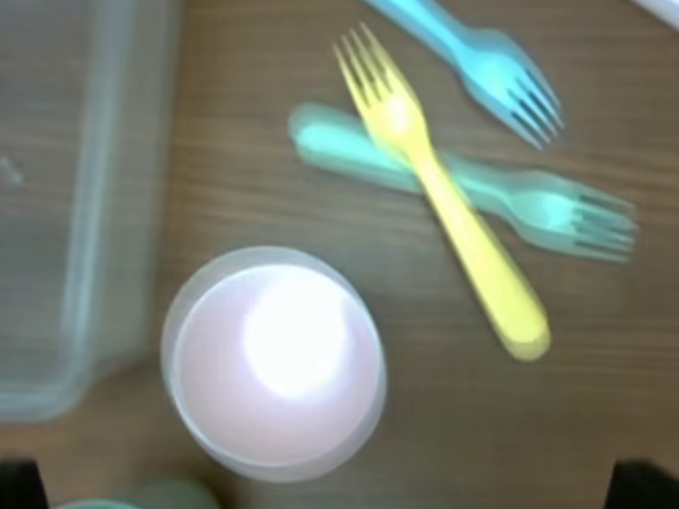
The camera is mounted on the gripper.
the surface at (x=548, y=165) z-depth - 31.4 centimeters.
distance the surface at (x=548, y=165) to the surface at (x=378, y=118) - 8.3 centimeters.
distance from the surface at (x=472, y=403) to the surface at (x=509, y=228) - 8.3 centimeters.
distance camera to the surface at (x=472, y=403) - 31.1 centimeters.
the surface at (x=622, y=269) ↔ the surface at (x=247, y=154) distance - 18.4 centimeters.
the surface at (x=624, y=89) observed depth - 31.3 centimeters.
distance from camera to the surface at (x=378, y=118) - 30.6 centimeters.
